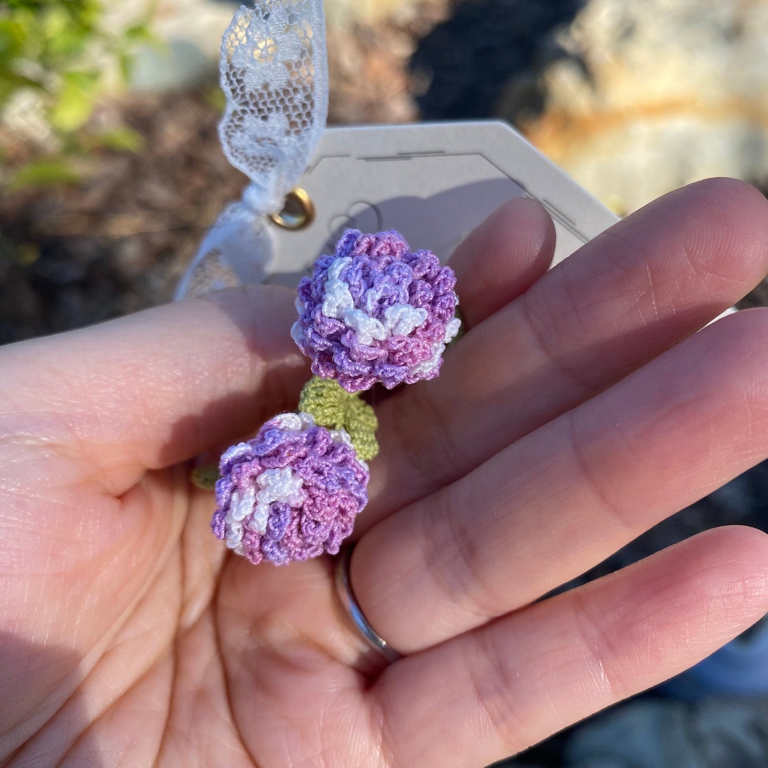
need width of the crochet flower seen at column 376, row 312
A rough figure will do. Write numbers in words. two centimetres
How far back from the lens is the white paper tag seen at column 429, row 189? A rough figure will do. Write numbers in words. eighteen centimetres
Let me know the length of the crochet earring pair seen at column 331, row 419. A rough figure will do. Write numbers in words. five centimetres
